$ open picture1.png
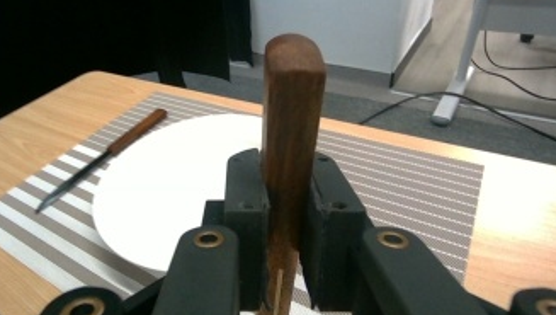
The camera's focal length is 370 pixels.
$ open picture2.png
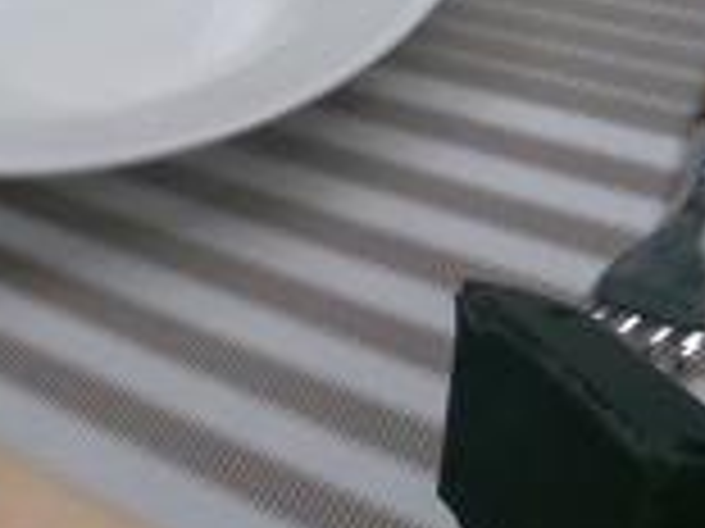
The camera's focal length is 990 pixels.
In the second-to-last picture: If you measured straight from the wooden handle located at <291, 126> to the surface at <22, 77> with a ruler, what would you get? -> about 54 inches
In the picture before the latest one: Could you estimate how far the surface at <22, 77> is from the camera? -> about 45 inches
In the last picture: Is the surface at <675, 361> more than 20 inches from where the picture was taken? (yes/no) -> no
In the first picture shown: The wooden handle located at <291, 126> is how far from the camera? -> about 3 inches
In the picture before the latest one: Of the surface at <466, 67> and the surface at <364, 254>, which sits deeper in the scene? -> the surface at <466, 67>
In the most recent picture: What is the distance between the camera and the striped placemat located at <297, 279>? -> about 9 inches
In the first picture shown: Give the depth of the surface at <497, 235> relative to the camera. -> about 12 inches
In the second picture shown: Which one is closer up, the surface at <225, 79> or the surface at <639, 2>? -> the surface at <225, 79>
